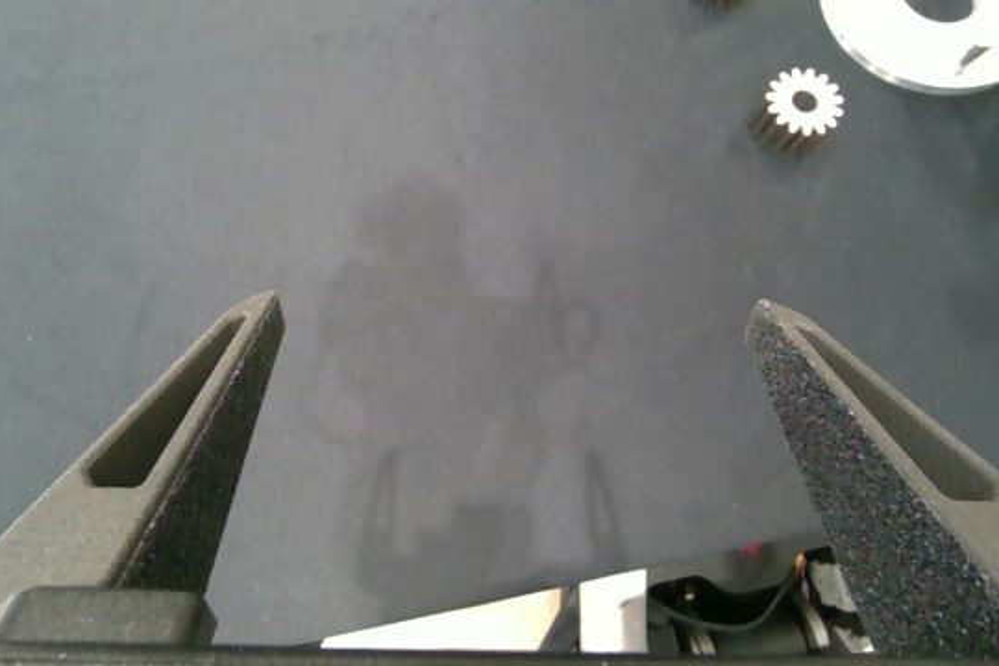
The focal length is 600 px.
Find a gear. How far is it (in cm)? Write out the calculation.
Location: (792, 121)
Edge pixels: (767, 93), (829, 129)
Size in pixels = sqrt((829 - 767)^2 + (129 - 93)^2) = 72 px
Actual size: about 3.9 cm
Distance from the camera = focal length * actual size / size in pixels = 600 * 3.9 / 72 = 32.5 cm
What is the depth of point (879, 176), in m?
0.350
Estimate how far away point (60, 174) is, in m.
0.354
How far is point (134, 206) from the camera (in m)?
0.350
